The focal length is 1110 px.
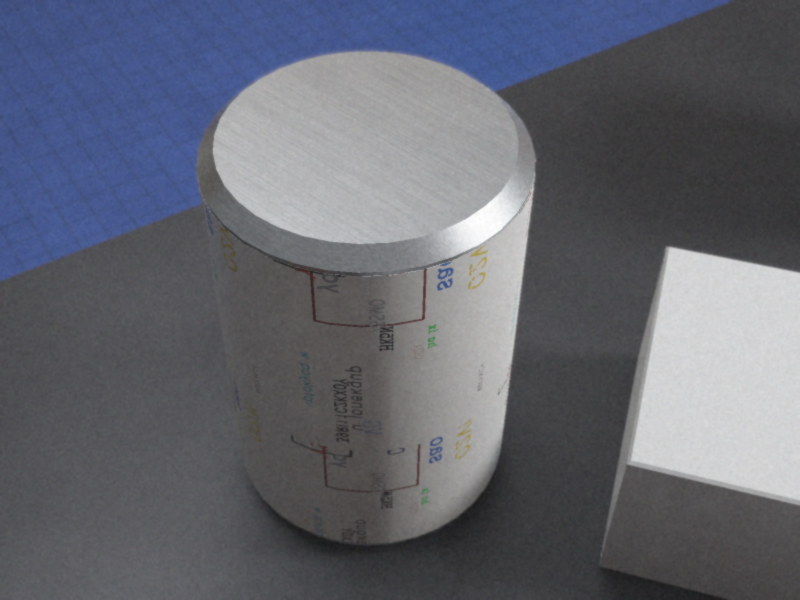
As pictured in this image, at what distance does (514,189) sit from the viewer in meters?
0.231

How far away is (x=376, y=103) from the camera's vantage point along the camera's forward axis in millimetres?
248

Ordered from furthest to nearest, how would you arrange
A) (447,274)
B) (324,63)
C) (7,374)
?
(7,374) → (324,63) → (447,274)

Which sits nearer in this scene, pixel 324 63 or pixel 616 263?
pixel 324 63

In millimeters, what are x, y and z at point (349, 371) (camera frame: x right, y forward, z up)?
(-11, 240, -15)

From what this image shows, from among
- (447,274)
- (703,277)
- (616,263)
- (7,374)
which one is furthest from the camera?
(616,263)

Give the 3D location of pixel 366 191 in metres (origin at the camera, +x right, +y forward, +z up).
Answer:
(-0.007, 0.228, 0.022)

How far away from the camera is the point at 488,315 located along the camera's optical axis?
0.244 m

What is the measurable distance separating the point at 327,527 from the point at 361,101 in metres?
0.111

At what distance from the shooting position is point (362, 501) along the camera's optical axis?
0.276m

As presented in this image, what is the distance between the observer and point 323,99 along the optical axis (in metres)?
0.249

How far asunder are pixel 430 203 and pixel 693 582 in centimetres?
12.9

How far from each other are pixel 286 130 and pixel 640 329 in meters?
0.155

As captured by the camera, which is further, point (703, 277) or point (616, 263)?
point (616, 263)

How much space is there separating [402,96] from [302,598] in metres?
0.130

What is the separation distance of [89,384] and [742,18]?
1.029 feet

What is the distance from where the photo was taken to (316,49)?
66.33 inches

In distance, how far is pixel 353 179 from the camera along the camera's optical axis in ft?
0.756

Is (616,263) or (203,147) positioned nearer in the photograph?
(203,147)

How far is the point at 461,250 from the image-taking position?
222 millimetres

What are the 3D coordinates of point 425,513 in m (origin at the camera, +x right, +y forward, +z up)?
(0.007, 0.286, -0.055)

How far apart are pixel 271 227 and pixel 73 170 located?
1340mm

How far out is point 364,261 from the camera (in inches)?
8.56
